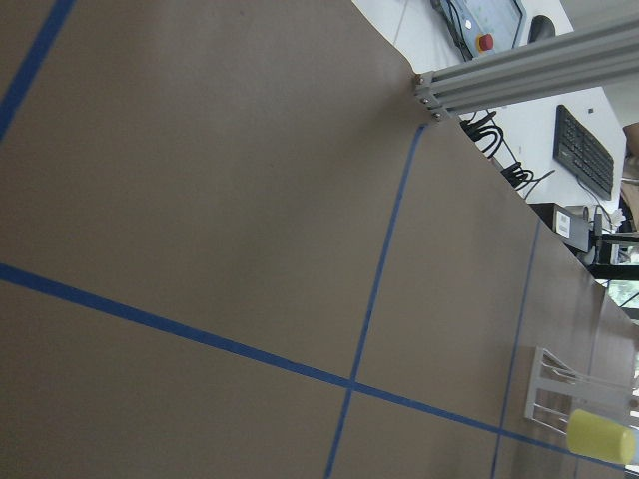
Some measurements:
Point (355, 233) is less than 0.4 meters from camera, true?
Nope.
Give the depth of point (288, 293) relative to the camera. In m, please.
0.470 meters.
